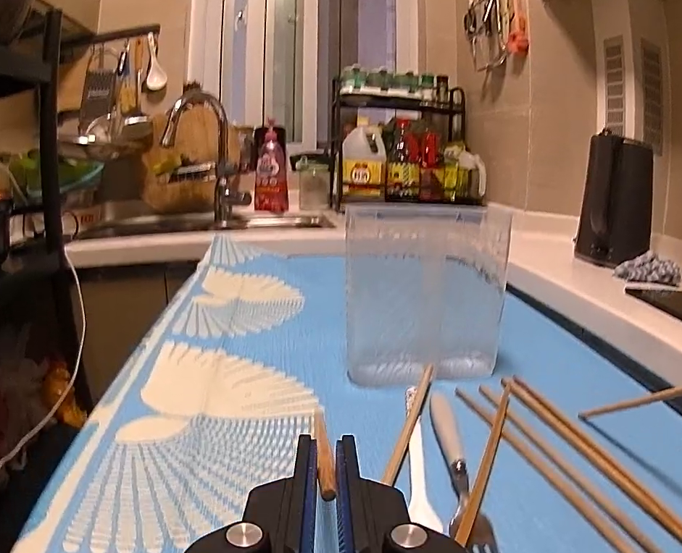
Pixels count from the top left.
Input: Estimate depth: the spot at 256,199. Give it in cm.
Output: 133 cm.
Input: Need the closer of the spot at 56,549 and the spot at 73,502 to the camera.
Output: The spot at 56,549.
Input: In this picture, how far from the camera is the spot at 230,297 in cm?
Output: 59 cm.
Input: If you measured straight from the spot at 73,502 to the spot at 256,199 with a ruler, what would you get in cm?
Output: 120 cm.
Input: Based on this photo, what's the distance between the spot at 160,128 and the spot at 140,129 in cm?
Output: 6 cm.
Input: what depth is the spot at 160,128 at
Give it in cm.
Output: 125 cm.
